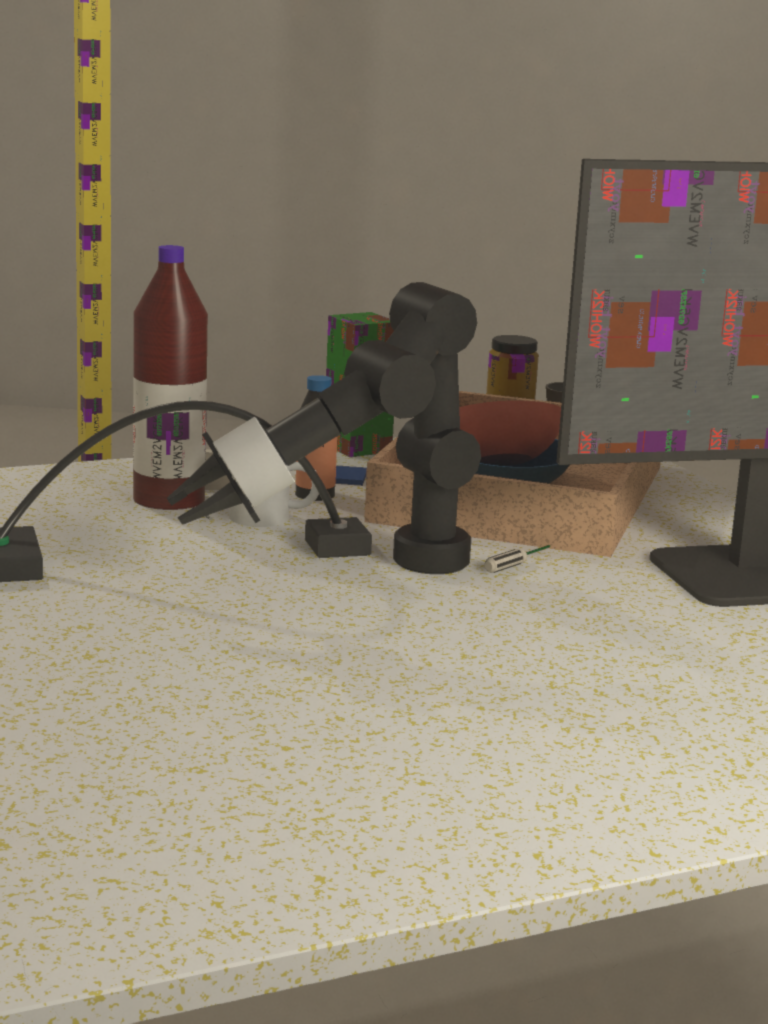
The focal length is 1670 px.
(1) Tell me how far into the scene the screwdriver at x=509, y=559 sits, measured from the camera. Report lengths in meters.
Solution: 1.87 m
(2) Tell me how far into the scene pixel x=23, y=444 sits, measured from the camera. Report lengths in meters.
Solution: 4.74 m
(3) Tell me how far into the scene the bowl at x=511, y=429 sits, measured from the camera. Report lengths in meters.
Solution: 2.09 m
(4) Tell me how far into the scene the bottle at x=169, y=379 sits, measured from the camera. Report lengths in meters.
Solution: 1.97 m
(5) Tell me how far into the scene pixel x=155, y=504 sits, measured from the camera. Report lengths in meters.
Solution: 2.02 m
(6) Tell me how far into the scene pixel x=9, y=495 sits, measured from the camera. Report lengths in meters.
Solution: 2.05 m
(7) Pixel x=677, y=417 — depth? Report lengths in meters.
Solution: 1.80 m
